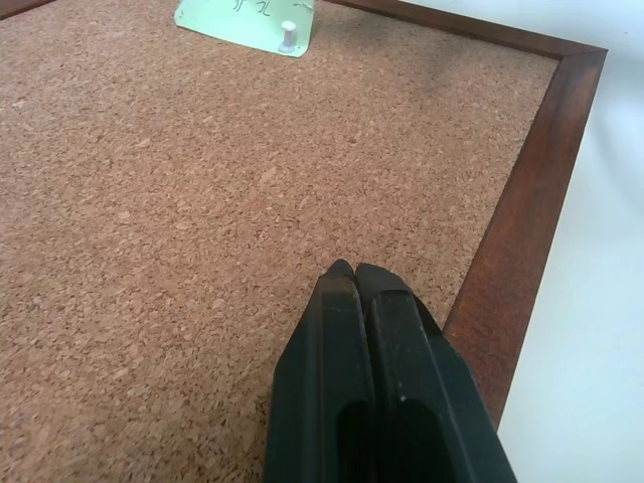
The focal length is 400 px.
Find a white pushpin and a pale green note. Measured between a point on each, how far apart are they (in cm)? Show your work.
White pushpin: pixel (287, 45), depth ~ 18.9 cm
Pale green note: pixel (245, 22), depth ~ 20.2 cm
Gap in the image plane ~ 3.0 cm
Depth gap = 20.2 - 18.9 = 1.3 cm
Straight-line distance = sqrt(gap in the image plane**2 + depth gap**2) = sqrt(3.0**2 + 1.3**2) = 3.3 cm
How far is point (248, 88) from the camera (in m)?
0.165
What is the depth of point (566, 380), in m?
0.098
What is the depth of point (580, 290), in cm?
11.5
